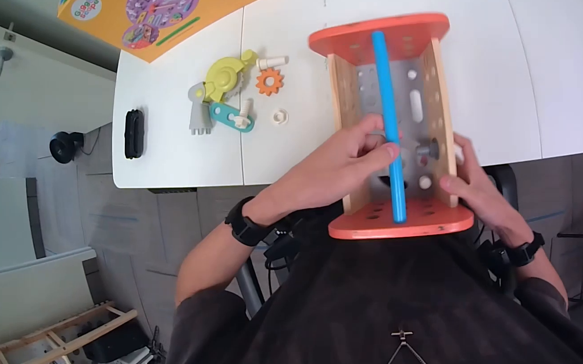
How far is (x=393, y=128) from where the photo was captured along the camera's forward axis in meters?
0.28

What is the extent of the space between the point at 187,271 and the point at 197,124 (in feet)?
0.95

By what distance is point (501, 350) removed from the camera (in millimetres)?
169

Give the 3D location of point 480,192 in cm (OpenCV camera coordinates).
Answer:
(23.6, 2.0, 28.8)

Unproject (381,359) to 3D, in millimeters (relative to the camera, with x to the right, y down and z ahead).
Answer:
(77, 177, 217)

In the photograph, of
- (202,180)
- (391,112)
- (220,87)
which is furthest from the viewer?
(202,180)

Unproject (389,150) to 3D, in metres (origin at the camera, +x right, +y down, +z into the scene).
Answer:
(0.100, -0.031, 0.268)

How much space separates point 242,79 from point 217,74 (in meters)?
0.05

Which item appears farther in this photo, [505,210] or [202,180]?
[202,180]

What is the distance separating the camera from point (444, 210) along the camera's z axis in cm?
31.1

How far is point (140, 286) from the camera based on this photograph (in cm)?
158.5

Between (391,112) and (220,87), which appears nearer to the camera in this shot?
(391,112)

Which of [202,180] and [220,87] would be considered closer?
[220,87]

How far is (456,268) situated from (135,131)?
721 mm

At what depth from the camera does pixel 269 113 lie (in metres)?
0.51

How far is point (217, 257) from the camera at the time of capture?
0.34 metres

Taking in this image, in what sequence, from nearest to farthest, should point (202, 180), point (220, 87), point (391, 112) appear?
1. point (391, 112)
2. point (220, 87)
3. point (202, 180)

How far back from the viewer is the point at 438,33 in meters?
0.27

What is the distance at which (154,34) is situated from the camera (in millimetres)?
488

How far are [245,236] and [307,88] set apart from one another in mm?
307

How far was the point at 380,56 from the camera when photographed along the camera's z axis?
10.73 inches

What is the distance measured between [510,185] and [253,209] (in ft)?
1.51

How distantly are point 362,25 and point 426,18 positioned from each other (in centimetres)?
7.4
